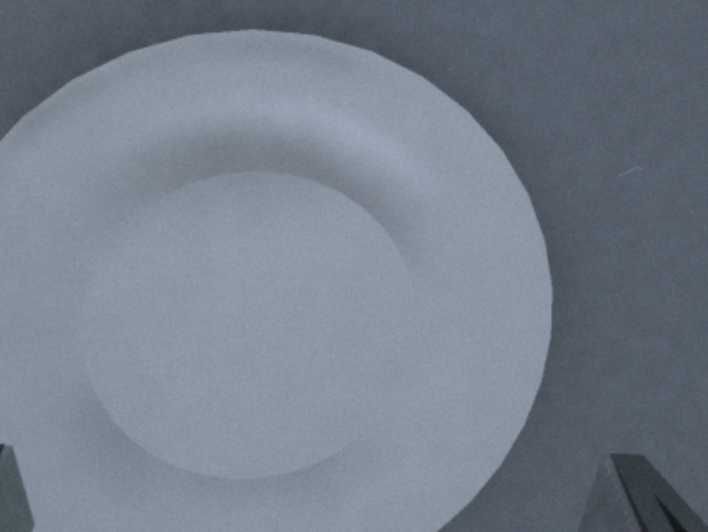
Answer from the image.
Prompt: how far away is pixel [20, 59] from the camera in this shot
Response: 0.201m

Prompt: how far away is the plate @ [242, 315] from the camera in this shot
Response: 0.234m

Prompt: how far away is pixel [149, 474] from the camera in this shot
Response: 0.243m

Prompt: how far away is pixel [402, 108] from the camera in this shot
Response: 0.212m

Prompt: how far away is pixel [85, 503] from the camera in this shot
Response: 0.235m

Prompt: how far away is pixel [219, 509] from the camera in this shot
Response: 0.250m

